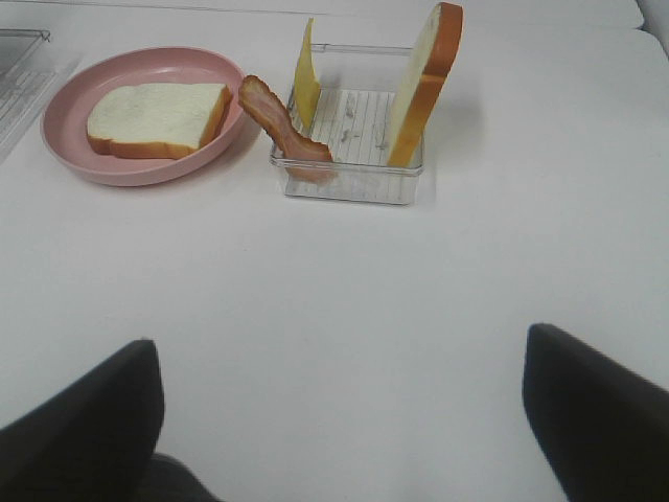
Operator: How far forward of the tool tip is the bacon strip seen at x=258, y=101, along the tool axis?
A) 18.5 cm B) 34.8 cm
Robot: B) 34.8 cm
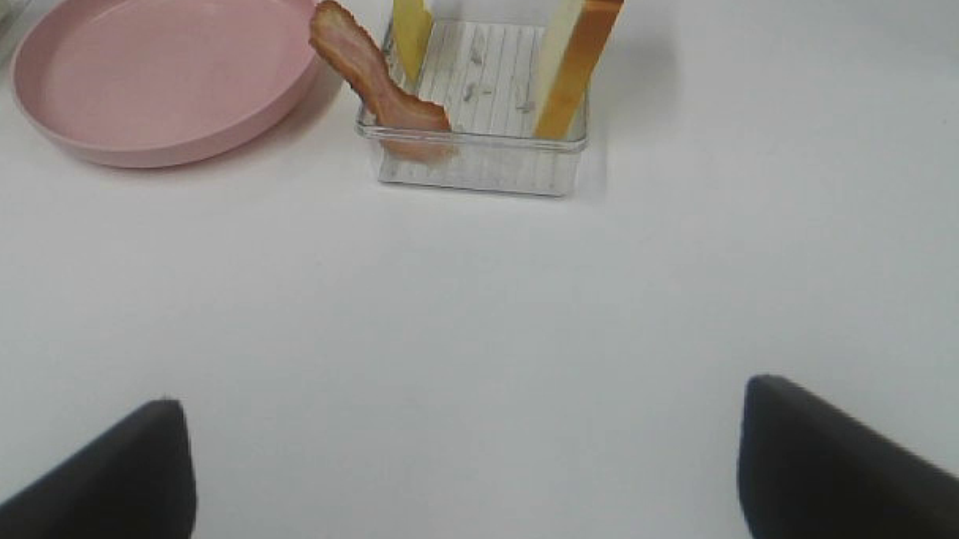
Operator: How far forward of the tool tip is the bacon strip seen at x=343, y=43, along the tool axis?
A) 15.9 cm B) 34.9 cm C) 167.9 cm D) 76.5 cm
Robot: B) 34.9 cm
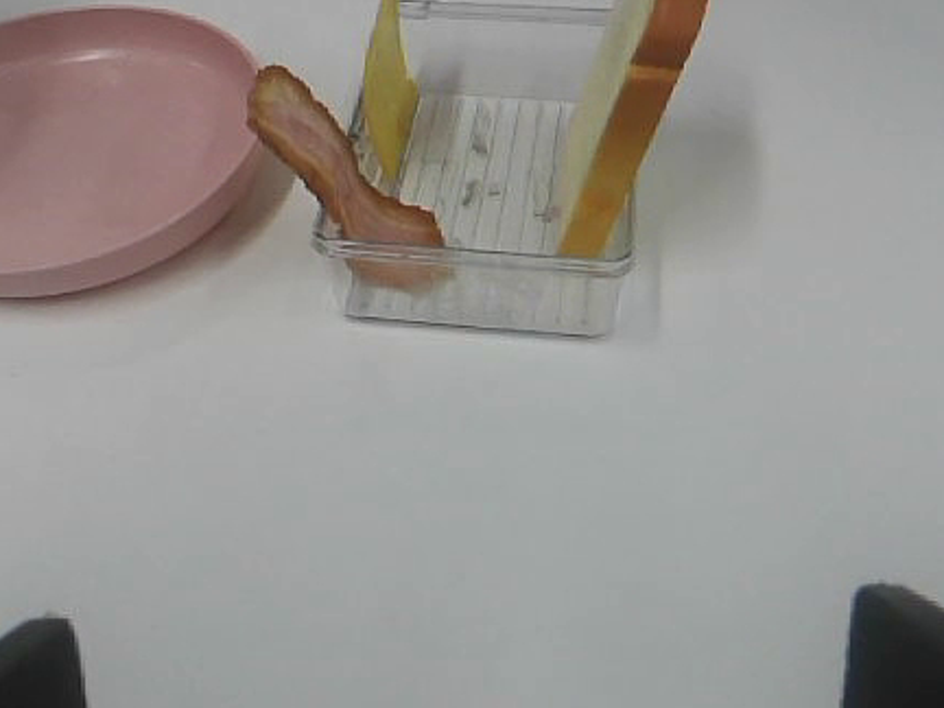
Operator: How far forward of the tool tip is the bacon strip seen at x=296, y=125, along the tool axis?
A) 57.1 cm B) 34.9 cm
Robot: B) 34.9 cm
